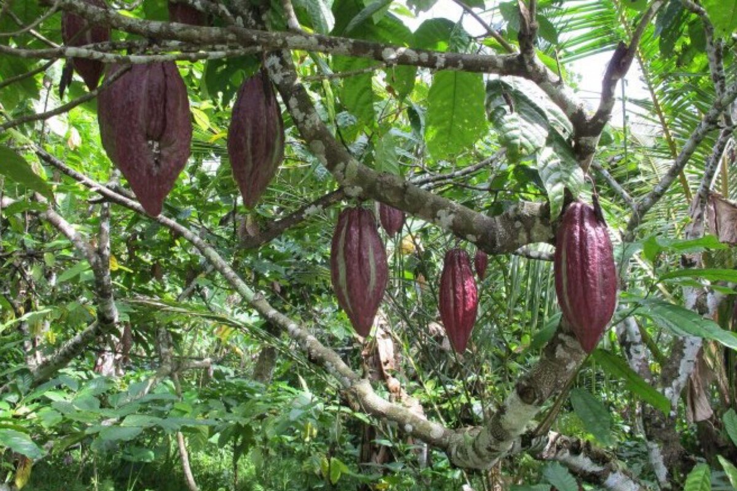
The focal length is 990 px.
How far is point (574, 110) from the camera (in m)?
1.37
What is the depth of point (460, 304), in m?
1.82
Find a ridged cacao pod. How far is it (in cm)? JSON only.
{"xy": [147, 129], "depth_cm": 128.9}
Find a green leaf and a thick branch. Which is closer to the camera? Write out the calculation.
Green leaf: at (454, 113), depth ≈ 163.3 cm
Thick branch: at (398, 189), depth ≈ 141.3 cm
Comparison: 141.3 < 163.3
Closer: thick branch
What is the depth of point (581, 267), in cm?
132.7
